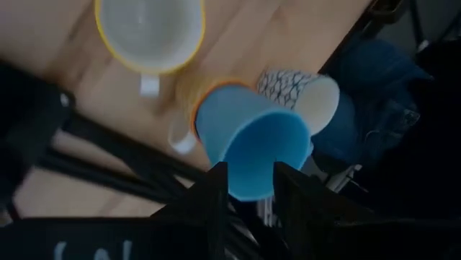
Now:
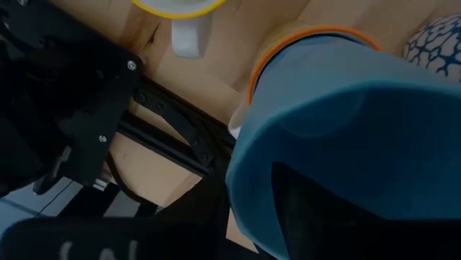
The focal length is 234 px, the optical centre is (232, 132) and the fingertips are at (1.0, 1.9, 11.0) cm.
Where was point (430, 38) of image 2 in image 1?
[268, 81]
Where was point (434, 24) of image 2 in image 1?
[268, 73]
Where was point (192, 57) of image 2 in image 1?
[151, 97]
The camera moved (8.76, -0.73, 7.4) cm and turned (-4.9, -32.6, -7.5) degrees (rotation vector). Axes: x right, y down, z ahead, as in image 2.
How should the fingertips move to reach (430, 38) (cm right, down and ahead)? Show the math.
In image 1: (268, 81)
Lens distortion: small, but the shift is too small to rely on once the turn is undone
Depth by eye: about 19.3 cm
Right of the camera: about 16.6 cm
Down from the camera: about -7.8 cm
Offset = (right, down, depth) - fingertips = (16.6, -7.8, 19.3) - (1.0, 1.9, 11.0) = (15.6, -9.7, 8.3) cm
Is that point where the fingertips would close? no
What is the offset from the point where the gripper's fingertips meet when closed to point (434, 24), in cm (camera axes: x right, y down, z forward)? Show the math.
In image 1: (268, 73)
Lens distortion: small, but the shift is too small to rely on once the turn is undone
Depth by eye: about 20.1 cm
Right of the camera: about 17.6 cm
Down from the camera: about -9.4 cm
Offset = (right, down, depth) - fingertips = (17.6, -9.4, 20.1) - (1.0, 1.9, 11.0) = (16.6, -11.3, 9.1) cm
Is that point where the fingertips would close? no
